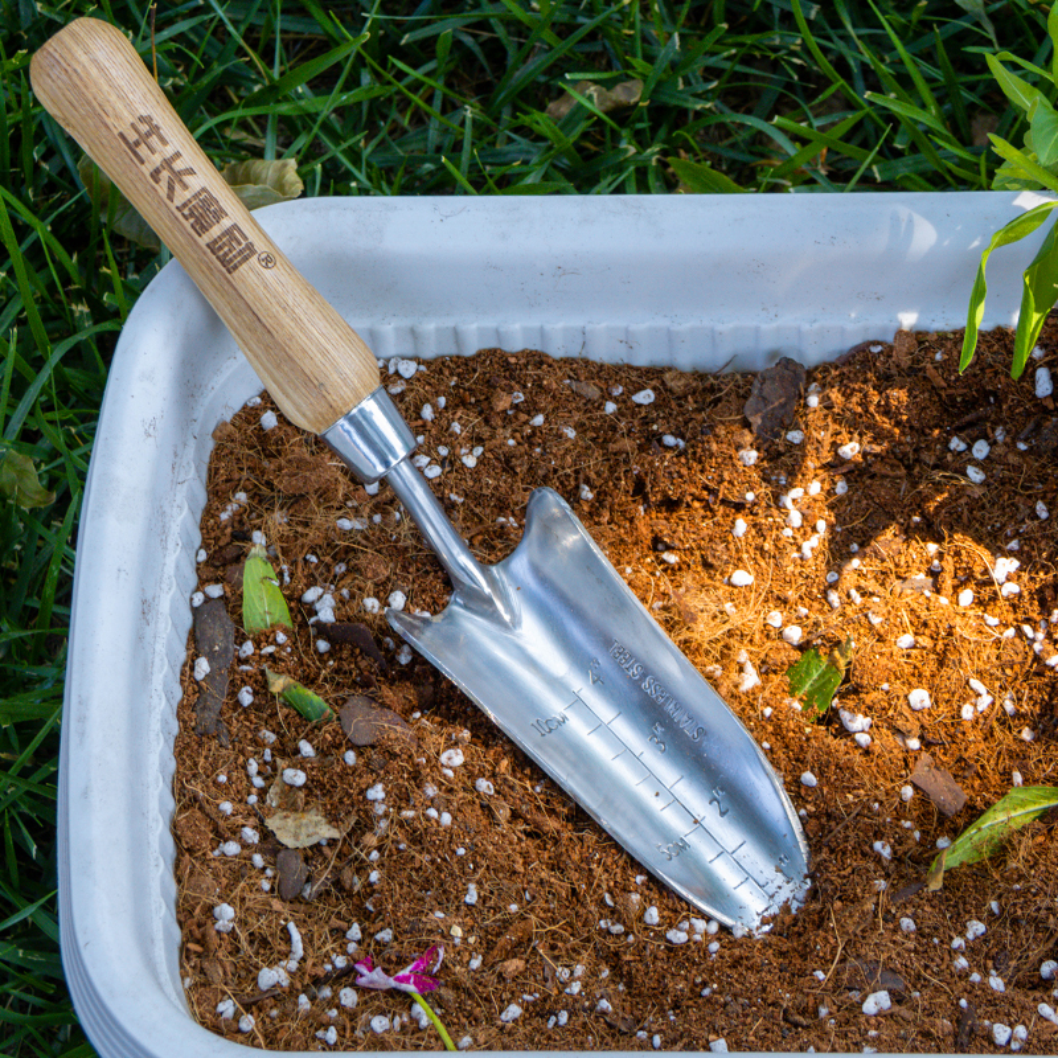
Prompt: How far into the scene is the wooden trowel handle, counting from the camera? No need to be exact.
Response: 40 centimetres

Prompt: How far into the scene is the metal trowel blade, counting from the camera? No need to be exact.
Response: 43 centimetres

Prompt: How far into the scene is the garden trowel, counting from the camera? No need to be exact.
Response: 44 centimetres

Prompt: How far into the scene is the white plastic planter box, counting from the camera? No need to be exact.
Response: 46 centimetres

Prompt: How far into the scene is the brown bark chip located at 218,665, counting from the camera? No need to be exact.
Response: 43 centimetres

